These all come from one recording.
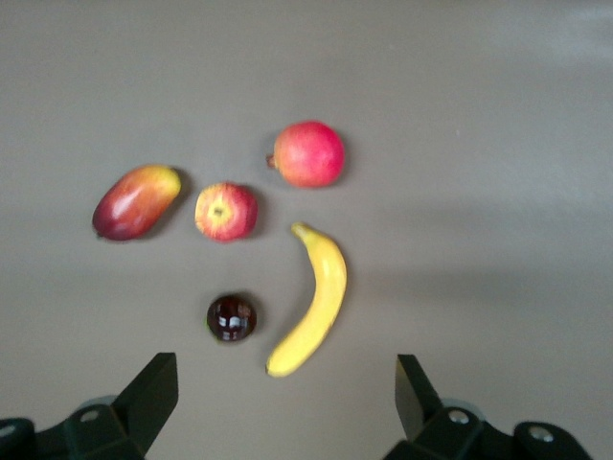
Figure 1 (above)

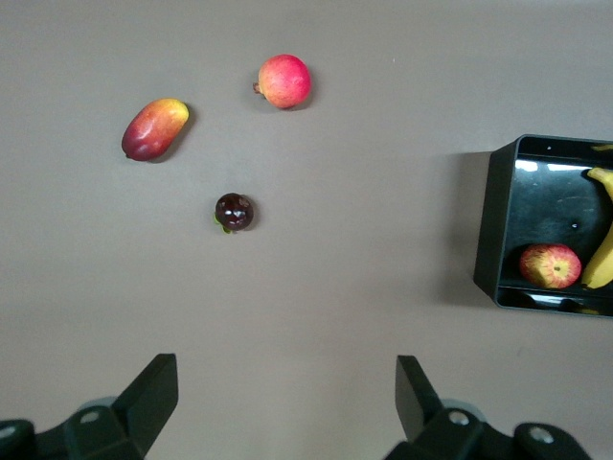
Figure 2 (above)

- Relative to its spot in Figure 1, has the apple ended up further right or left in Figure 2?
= right
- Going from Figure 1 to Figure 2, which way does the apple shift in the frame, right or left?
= right
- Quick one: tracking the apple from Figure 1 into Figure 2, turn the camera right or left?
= right
